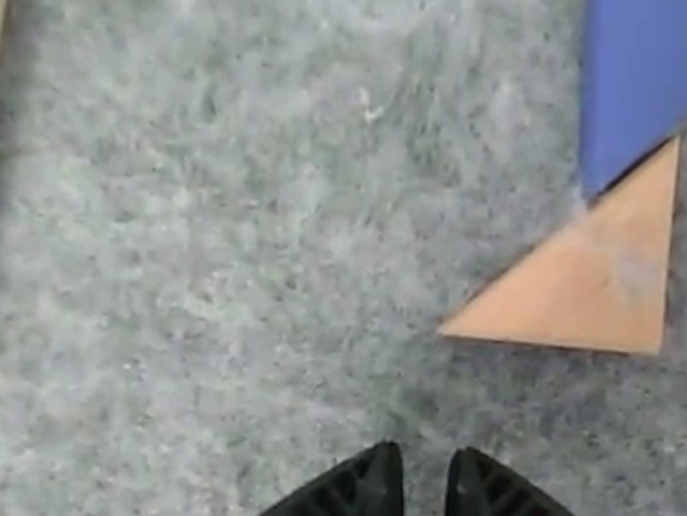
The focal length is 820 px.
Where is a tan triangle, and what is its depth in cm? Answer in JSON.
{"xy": [591, 278], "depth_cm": 12.8}
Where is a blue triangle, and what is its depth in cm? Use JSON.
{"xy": [682, 13], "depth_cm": 12.7}
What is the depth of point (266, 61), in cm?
12.9
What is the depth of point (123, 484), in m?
0.132
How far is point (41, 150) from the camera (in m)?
0.126
